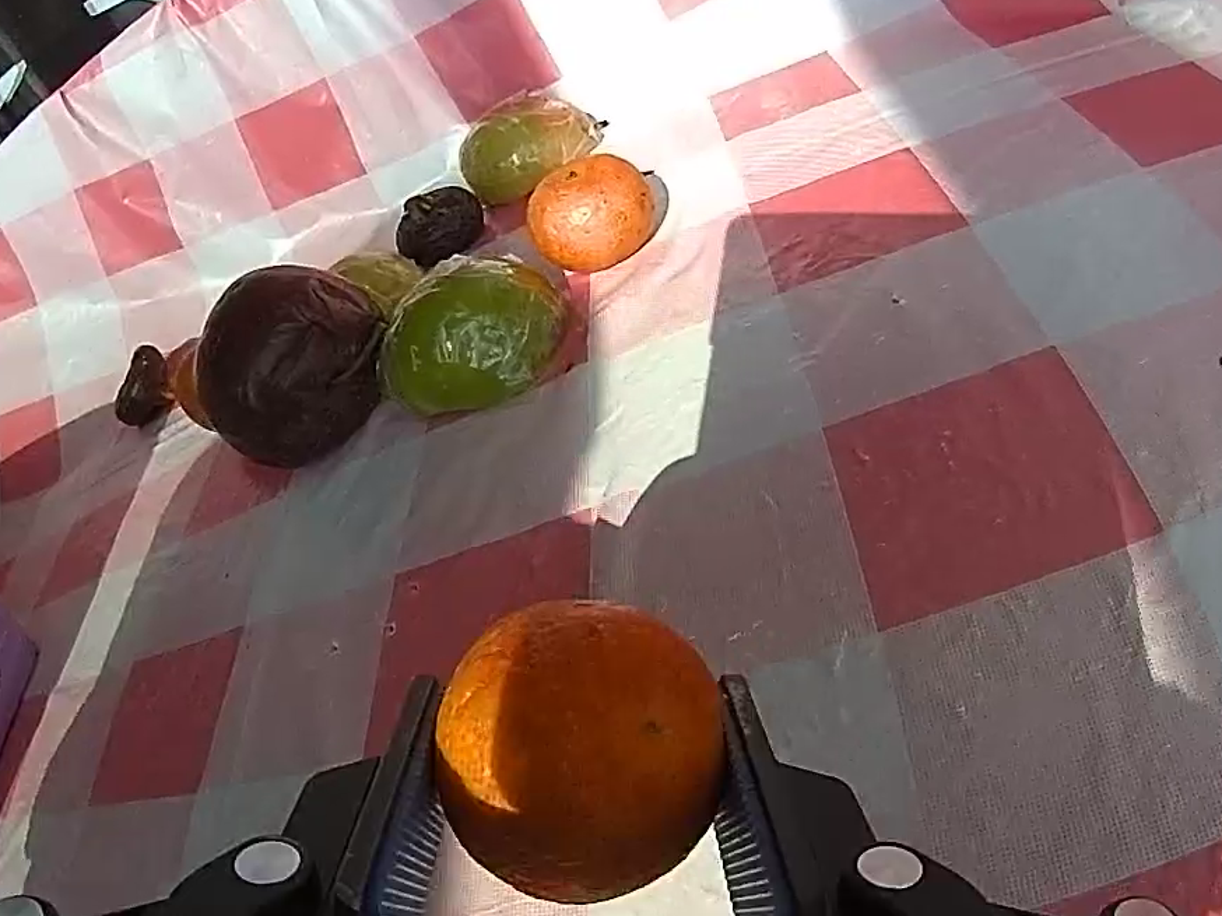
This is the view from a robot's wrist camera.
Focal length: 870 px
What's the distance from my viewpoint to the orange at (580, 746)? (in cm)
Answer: About 9.4 cm.
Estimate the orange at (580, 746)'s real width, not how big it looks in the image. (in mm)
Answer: About 35 mm.
